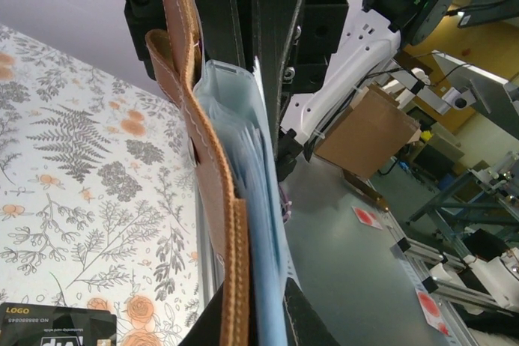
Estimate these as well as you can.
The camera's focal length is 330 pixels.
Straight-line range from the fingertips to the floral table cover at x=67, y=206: 33 cm.
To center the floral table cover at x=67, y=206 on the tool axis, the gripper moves 21 cm left and 11 cm down.
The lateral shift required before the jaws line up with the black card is 18 cm left.
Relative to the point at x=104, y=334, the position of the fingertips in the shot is higher.
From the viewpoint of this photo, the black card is 26 cm away.
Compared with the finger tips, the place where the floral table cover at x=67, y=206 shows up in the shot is higher.
